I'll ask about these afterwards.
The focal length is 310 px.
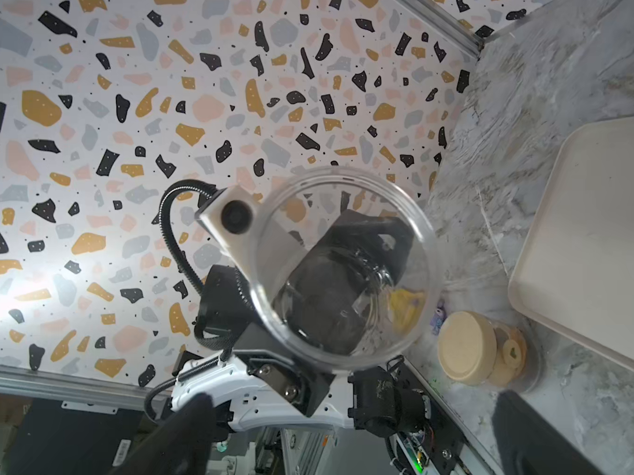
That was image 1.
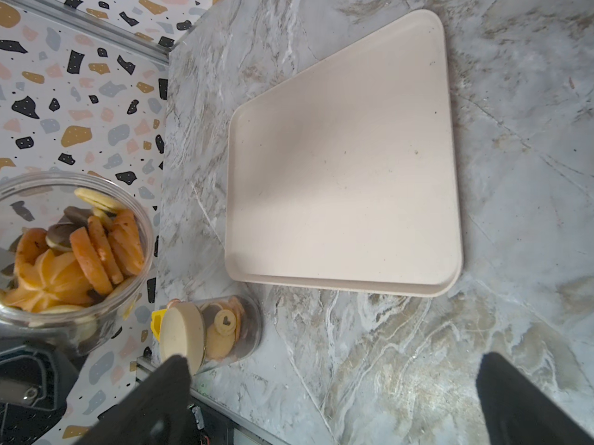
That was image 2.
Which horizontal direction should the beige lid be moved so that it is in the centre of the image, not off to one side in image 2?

right

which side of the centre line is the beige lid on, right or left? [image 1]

right

